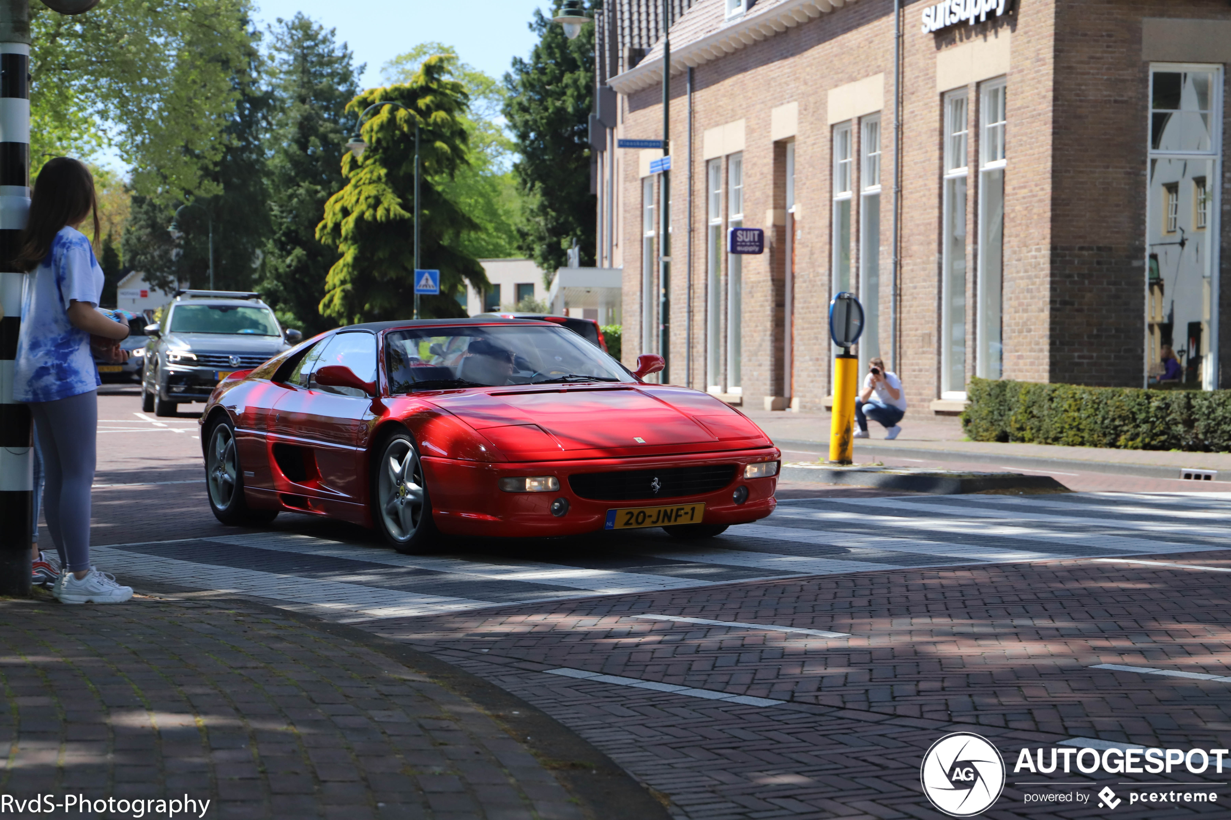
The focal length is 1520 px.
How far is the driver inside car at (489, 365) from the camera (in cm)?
948.4
